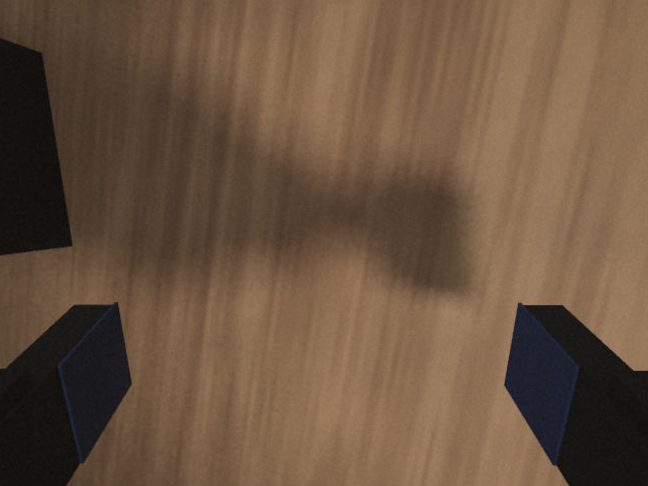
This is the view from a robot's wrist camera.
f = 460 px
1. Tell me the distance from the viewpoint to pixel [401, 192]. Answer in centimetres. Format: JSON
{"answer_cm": 15.1}
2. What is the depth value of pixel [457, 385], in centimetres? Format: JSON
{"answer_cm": 15.2}
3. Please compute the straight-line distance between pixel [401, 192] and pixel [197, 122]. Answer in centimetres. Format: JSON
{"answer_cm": 7.8}
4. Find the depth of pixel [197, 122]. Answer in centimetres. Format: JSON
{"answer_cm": 16.8}
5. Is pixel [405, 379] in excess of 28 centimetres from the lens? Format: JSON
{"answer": false}
